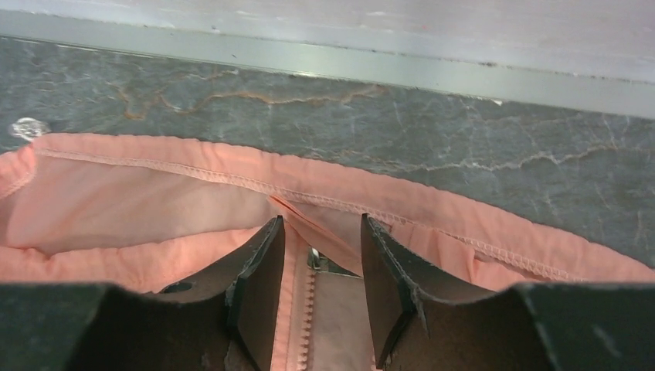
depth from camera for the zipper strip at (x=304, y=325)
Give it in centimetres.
Roughly 15.5 centimetres.
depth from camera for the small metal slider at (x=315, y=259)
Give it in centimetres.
Roughly 16.1 centimetres.
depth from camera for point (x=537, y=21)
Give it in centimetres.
Roughly 15.3 centimetres.
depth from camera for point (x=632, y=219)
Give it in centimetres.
Roughly 14.6 centimetres.
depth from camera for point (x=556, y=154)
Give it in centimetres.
Roughly 15.6 centimetres.
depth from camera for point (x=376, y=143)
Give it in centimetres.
Roughly 17.1 centimetres.
